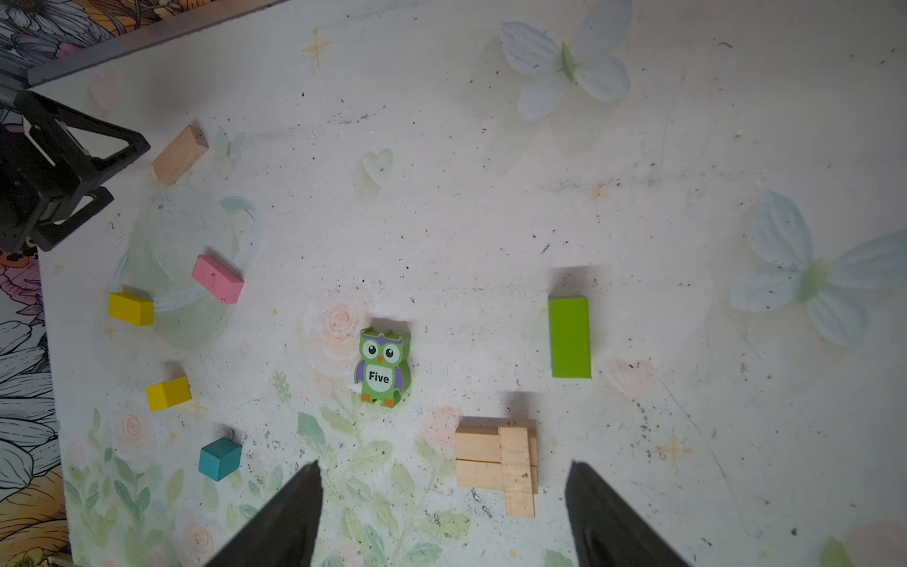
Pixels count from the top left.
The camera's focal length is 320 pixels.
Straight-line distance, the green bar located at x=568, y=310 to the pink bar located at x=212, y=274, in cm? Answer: Straight line: 39.0 cm.
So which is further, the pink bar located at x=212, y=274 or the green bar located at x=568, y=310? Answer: the pink bar
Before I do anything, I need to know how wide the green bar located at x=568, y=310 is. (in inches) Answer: About 1.1 in across.
